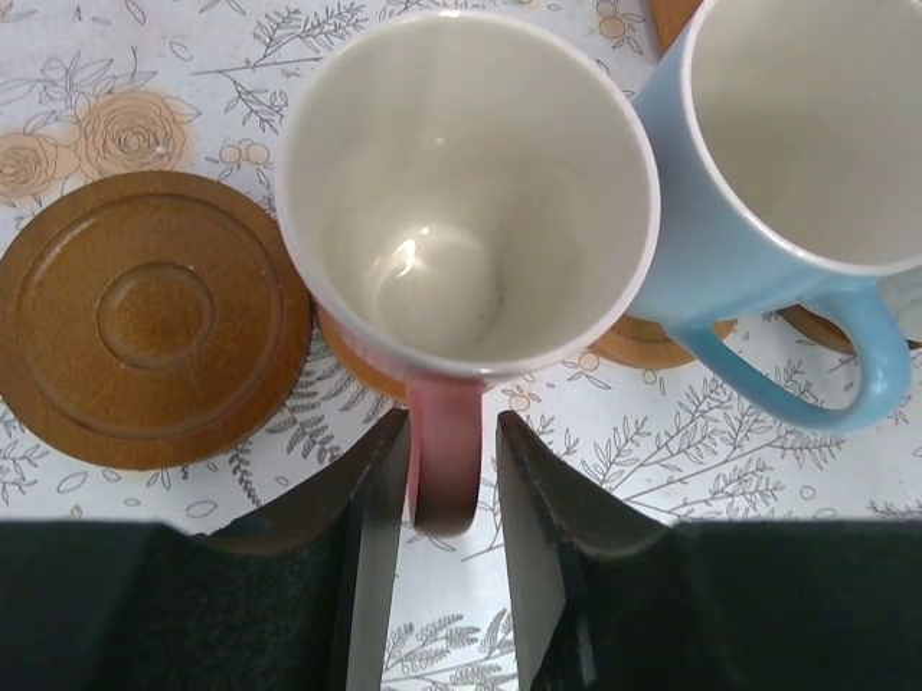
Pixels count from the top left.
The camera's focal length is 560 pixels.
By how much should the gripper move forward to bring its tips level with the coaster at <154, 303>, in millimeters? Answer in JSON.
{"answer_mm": 62}
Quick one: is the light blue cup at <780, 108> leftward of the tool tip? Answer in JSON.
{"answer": false}
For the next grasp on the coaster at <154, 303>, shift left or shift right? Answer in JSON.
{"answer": "left"}
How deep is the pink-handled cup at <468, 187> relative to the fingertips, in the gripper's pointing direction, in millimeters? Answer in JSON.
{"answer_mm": 72}
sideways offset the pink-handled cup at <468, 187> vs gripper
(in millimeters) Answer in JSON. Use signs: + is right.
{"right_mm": 5}
